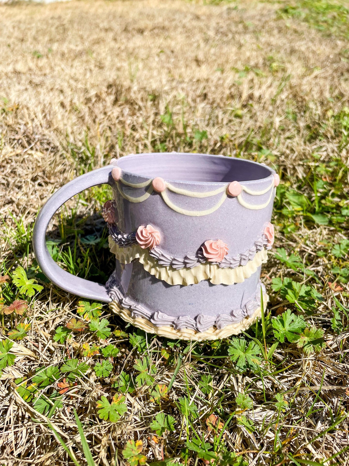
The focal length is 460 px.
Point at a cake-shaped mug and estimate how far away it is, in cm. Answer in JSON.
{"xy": [178, 242], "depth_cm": 23.8}
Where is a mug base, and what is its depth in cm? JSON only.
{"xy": [188, 332], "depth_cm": 25.7}
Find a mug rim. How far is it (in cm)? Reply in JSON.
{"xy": [192, 181], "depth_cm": 24.7}
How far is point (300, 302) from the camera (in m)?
0.30
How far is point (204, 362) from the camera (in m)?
0.27
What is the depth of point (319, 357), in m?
0.27
